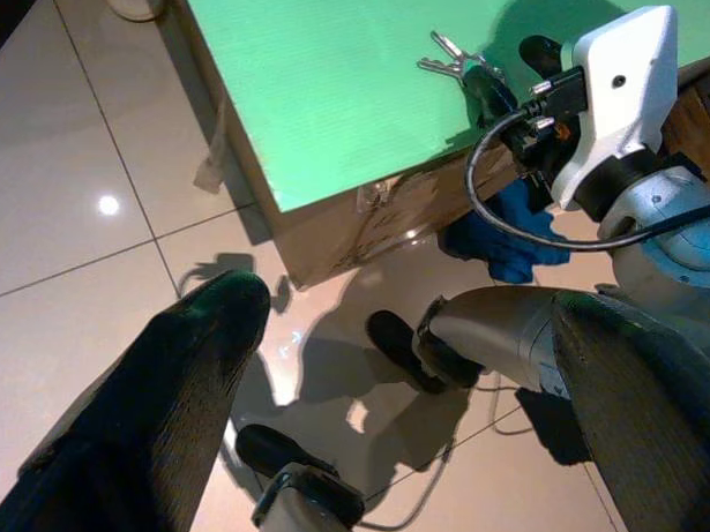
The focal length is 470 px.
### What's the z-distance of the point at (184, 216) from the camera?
77.0 centimetres

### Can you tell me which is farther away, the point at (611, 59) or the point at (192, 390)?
the point at (611, 59)

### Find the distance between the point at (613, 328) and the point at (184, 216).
76.7 centimetres

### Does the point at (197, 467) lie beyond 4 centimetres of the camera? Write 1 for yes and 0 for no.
1

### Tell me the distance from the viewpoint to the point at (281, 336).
77.8 centimetres

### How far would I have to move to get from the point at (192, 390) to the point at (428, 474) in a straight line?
82.7 centimetres

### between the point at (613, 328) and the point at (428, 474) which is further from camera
the point at (428, 474)

